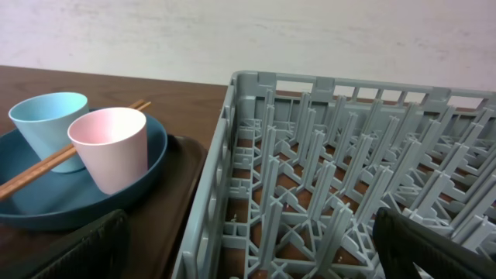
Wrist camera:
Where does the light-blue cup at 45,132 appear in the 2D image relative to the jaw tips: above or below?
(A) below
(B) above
(B)
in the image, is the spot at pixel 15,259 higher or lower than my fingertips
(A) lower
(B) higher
(A)
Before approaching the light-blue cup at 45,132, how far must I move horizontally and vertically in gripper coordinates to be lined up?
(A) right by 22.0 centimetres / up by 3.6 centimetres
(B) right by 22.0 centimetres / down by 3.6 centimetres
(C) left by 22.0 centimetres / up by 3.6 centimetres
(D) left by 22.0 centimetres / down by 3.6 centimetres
(D)
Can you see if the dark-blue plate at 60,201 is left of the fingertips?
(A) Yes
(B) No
(A)
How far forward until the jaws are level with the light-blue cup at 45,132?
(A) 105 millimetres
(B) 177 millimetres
(B)
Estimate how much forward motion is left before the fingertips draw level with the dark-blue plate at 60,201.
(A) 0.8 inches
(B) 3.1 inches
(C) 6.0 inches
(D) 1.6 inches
(C)
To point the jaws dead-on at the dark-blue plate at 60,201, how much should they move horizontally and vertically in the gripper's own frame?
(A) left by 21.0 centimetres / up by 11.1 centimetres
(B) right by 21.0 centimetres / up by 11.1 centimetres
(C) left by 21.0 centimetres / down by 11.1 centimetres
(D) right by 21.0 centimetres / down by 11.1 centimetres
(C)
